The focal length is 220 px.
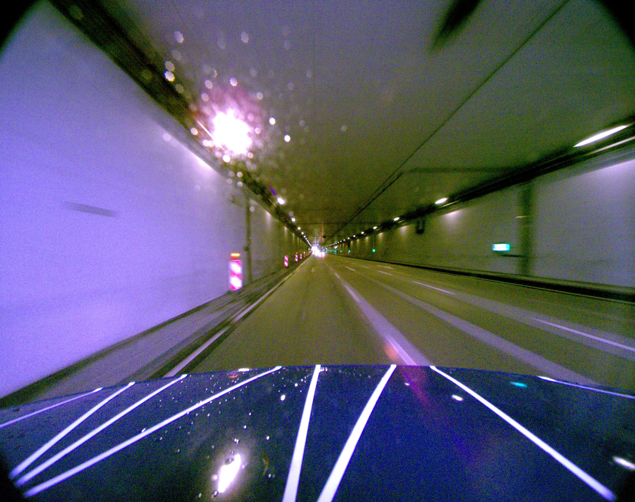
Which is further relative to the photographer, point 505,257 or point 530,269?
point 505,257

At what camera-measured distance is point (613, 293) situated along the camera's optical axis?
6135 millimetres

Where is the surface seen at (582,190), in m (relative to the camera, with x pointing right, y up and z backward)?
(9.27, 2.20, -7.83)

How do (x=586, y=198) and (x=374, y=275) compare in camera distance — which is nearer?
(x=586, y=198)

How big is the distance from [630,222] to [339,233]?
133 feet

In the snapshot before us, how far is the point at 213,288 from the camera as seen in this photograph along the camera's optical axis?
22.5ft

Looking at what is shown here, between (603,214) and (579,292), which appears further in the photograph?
(603,214)

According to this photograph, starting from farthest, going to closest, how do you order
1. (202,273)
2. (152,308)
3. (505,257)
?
(505,257) > (202,273) > (152,308)

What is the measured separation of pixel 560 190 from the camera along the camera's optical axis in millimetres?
8551

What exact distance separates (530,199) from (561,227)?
1.84m

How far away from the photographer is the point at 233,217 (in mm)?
8540

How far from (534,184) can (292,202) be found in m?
12.5

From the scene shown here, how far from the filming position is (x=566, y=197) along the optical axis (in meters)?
8.36

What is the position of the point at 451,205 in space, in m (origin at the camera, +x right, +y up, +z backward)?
(9.16, 3.28, -15.39)

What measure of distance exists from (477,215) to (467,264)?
3.01 metres

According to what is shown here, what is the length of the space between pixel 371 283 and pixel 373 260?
66.0ft

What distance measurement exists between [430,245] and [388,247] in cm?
1079

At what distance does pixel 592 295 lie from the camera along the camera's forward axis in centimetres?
627

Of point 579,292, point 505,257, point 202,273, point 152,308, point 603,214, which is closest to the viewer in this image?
point 152,308

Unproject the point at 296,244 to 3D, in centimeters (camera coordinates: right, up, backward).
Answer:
(-345, 143, -3520)

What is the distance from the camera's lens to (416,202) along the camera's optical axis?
1690cm

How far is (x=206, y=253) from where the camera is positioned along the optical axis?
649 centimetres

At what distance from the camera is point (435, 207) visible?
54.3 ft
